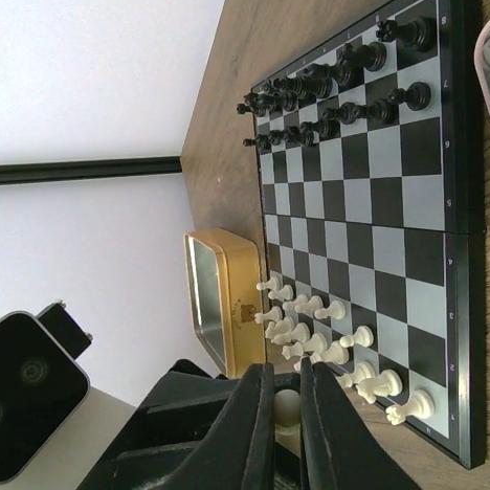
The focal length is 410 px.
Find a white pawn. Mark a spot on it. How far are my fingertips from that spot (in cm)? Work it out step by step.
Where the fingertips would meet: at (287, 386), depth ≈ 9.5 cm
White pawn: at (362, 337), depth ≈ 30.3 cm
Forward = object depth - fingertip depth = 30.3 - 9.5 = 20.8 cm
Right of the fingertips ≈ 5.9 cm
Down from the fingertips ≈ 3.9 cm
Straight-line distance = sqrt(forward^2 + right^2 + down^2) = sqrt(20.8^2 + 5.9^2 + 3.9^2) = 22.0 cm
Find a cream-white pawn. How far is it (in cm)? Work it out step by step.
Location: (419, 406)
Edges: (391, 423), (430, 398)
Span in pixels = sqrt((430 - 391)^2 + (423 - 398)^2) = 46 px
Actual span ≈ 2.9 cm
Distance = focal length * actual span / span in pixels = 410 * 2.9 / 46 = 25.8 cm
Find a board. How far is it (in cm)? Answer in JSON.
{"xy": [374, 215], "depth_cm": 28.4}
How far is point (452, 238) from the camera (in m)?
0.225
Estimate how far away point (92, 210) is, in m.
0.840
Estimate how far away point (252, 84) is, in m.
0.480
